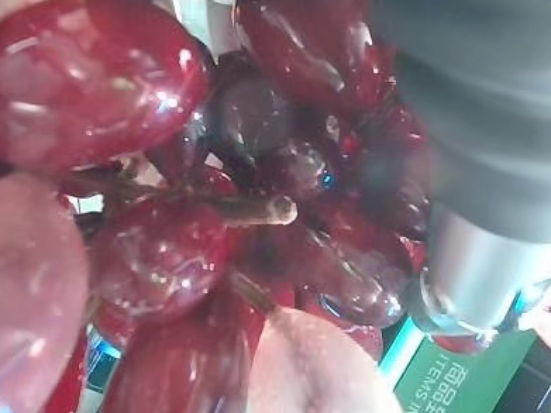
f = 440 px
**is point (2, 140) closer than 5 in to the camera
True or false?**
true

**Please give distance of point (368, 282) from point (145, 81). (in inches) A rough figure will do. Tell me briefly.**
The distance from point (368, 282) to point (145, 81) is 2 in.

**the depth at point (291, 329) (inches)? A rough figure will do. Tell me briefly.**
The range from the camera to point (291, 329) is 4 in.

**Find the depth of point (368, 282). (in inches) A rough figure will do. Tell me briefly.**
Point (368, 282) lies at roughly 4 in from the camera.

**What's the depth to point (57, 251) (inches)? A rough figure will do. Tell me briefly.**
The estimated depth of point (57, 251) from the camera is 3 in.

